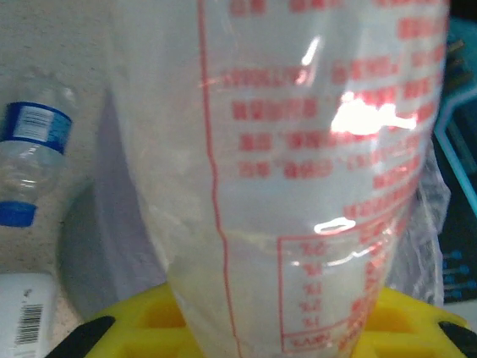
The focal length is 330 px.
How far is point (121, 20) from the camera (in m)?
0.051
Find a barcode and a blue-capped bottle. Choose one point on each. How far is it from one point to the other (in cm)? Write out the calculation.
Barcode: at (30, 312), depth: about 25.0 cm
Blue-capped bottle: at (42, 105), depth: about 31.8 cm
Gap in the image plane: about 17.6 cm
Depth gap = 31.8 - 25.0 = 6.8 cm
Total distance = sqrt(gap in the image plane^2 + depth gap^2) = sqrt(17.6^2 + 6.8^2) = 18.9 cm
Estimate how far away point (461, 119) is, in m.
0.628
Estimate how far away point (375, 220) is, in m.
0.056
